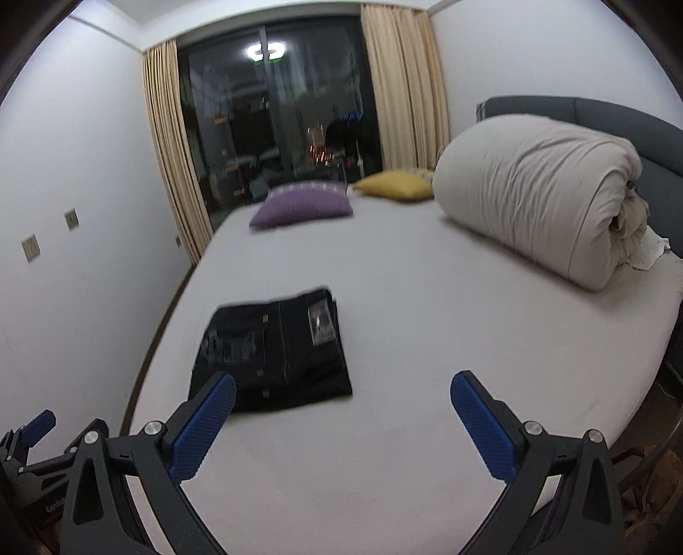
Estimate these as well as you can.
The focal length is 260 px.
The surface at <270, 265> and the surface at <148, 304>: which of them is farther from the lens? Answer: The surface at <148, 304>
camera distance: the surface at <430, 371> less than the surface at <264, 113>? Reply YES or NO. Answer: YES
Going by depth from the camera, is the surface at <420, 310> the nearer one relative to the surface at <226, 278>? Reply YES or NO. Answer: YES
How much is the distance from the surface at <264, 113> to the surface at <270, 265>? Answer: About 3116 millimeters
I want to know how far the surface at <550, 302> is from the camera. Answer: About 466 millimeters
